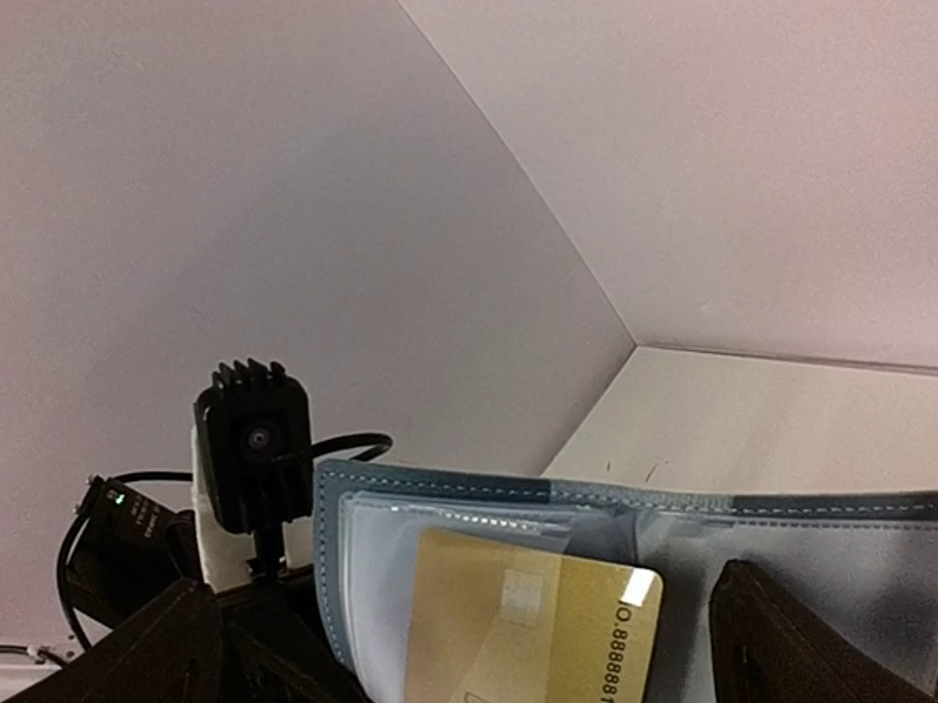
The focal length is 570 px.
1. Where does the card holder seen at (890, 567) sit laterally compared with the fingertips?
7.4 cm right
